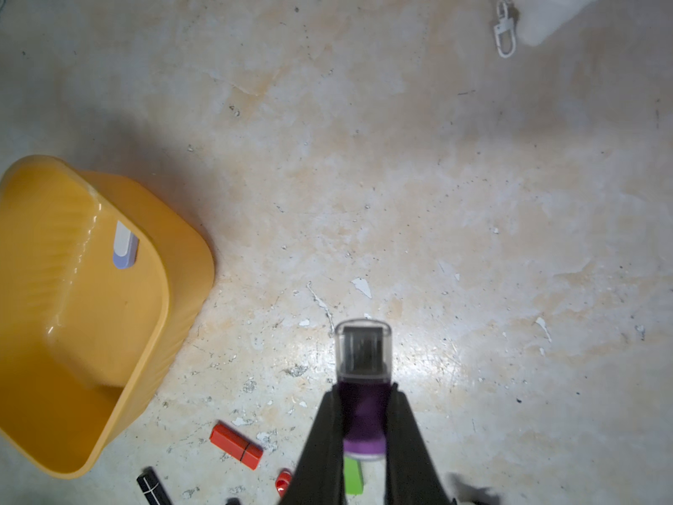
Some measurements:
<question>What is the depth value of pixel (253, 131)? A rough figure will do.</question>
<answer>Roughly 245 mm from the viewpoint.</answer>
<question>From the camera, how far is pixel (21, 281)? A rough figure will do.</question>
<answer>That's 273 mm.</answer>
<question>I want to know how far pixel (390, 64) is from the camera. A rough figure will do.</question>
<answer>The camera is 209 mm from pixel (390, 64).</answer>
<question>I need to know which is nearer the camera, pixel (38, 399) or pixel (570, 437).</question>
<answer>Looks like pixel (570, 437).</answer>
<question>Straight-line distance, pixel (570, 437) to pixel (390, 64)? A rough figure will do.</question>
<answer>Looks like 307 mm.</answer>
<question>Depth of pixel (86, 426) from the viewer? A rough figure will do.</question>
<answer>Close to 286 mm.</answer>
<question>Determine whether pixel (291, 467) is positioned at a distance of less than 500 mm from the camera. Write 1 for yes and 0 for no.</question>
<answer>1</answer>
